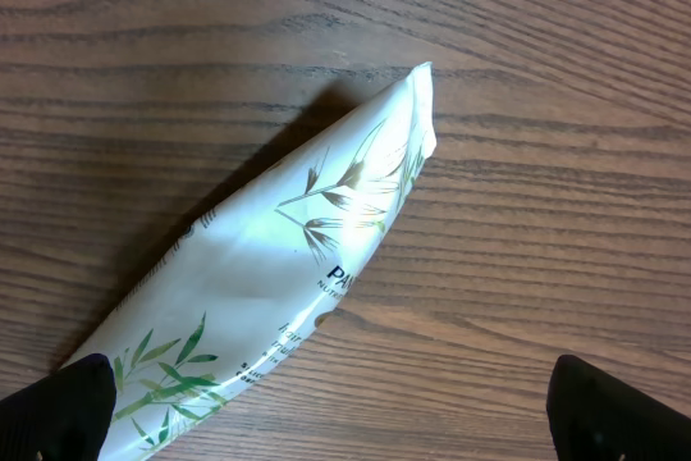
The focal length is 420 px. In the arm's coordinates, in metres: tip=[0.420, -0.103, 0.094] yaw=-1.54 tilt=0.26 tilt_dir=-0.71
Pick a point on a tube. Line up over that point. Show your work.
Tube: pixel (250, 281)
Going straight down, the gripper lands at: (295, 291)
Offset right in the image ≈ -0.015 m
Offset up in the image ≈ 0.001 m
Image right, in the arm's axes = (cos(yaw), sin(yaw)) = (cos(-1.54), sin(-1.54)) = (0.031, -1.000)
Image up, in the arm's axes = (-sin(yaw), cos(yaw)) = (1.000, 0.031)
Move = offset right · image right + offset up · image up = -0.015 · (0.031, -1.000) + 0.001 · (1.000, 0.031) = (0.001, 0.015) m
Goal = tip + move = (0.420, -0.103) + (0.001, 0.015) = (0.421, -0.088) m
Distance to move = √(0.001² + 0.015²) = 0.015 m
Lined up to begin with (within 0.02 m)? 0.015 < 0.02, so yes
